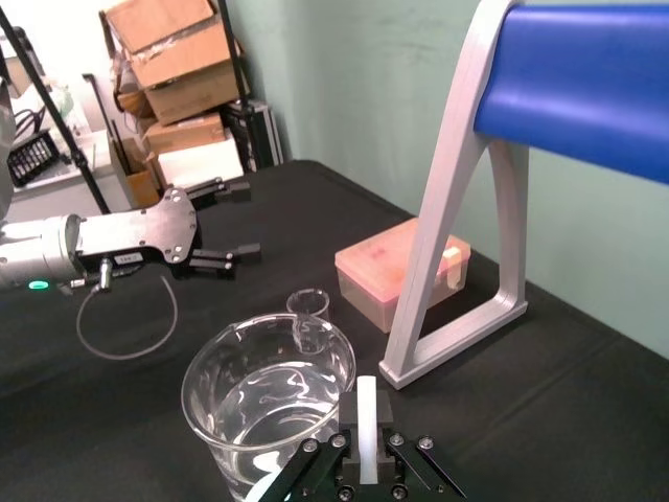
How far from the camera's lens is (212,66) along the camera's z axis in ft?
5.087

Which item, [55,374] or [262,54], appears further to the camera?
[262,54]

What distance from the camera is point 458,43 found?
28.89 inches

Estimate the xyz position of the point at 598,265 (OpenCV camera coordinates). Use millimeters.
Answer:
(417, 12, 656)

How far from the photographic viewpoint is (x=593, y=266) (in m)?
0.664

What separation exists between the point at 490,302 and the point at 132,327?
0.374 metres

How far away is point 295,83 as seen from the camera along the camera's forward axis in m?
1.369

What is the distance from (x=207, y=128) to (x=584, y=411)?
1583 millimetres

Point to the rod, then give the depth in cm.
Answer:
(366,409), 15.5 cm

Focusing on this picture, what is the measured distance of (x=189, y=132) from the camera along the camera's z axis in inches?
62.25

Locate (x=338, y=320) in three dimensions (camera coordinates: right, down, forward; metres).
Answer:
(-0.001, 0.064, 0.420)

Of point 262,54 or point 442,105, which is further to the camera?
point 262,54

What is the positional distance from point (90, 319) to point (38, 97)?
934 millimetres

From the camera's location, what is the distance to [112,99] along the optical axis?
2.182m

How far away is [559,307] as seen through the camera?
401 mm

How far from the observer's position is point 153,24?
4.783ft

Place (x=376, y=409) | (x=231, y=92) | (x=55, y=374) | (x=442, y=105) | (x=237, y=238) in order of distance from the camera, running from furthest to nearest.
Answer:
(x=231, y=92) > (x=442, y=105) > (x=237, y=238) > (x=55, y=374) > (x=376, y=409)

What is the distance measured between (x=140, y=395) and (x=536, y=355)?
0.353m
